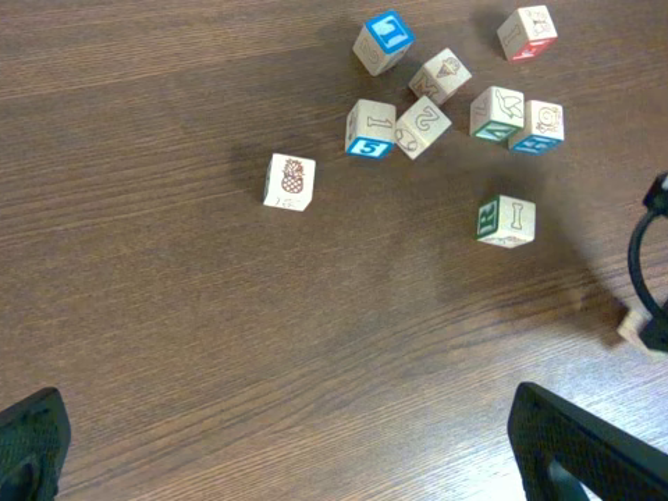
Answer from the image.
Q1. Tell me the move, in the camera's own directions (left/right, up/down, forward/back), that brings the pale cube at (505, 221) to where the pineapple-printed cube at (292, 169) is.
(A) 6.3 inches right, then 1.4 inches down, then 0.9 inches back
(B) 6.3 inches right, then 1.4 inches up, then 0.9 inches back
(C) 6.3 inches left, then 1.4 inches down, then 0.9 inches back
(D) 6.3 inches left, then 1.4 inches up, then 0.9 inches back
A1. D

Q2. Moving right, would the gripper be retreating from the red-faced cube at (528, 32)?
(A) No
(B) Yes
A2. A

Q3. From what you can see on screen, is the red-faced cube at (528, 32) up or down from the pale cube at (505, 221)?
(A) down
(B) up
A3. B

